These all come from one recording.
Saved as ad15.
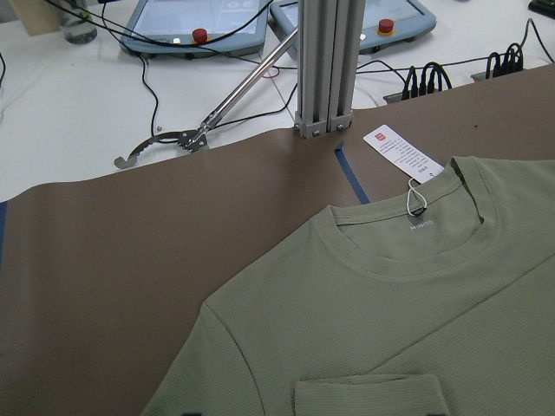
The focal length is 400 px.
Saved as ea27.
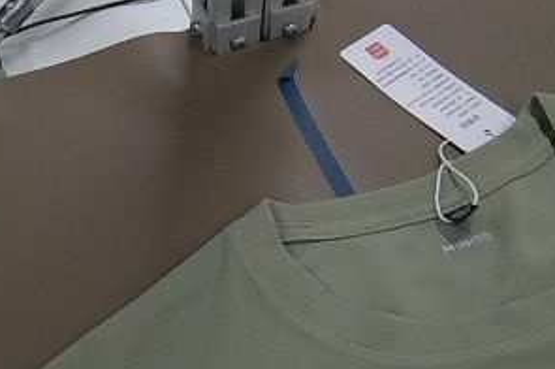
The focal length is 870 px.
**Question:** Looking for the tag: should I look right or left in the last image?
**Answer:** right

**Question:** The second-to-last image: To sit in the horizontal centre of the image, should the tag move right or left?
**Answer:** left

